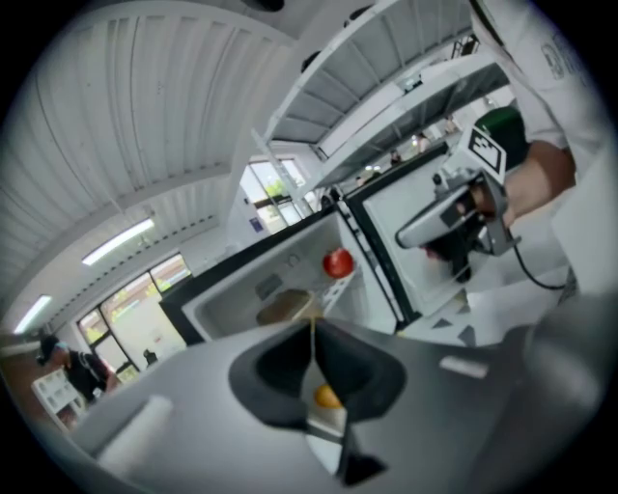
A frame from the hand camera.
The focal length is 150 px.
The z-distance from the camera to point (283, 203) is 481.1 cm.
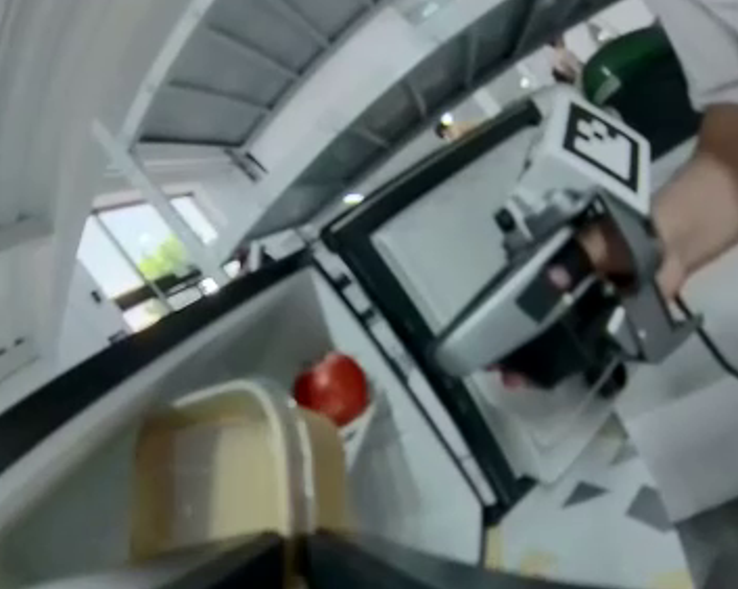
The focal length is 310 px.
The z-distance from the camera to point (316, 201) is 105.5 cm.
